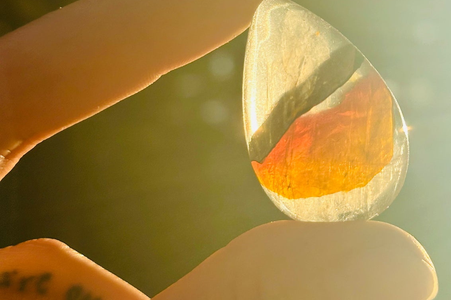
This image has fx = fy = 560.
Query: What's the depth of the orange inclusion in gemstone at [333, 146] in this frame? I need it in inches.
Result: 3.3 in
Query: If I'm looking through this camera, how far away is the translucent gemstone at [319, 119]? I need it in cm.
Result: 8.5 cm
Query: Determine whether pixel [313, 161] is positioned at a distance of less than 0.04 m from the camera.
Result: no
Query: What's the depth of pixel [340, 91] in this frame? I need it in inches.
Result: 3.4 in
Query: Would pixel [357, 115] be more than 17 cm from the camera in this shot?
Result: no
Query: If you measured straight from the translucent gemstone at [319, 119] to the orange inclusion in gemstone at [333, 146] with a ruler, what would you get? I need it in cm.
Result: 0.5 cm
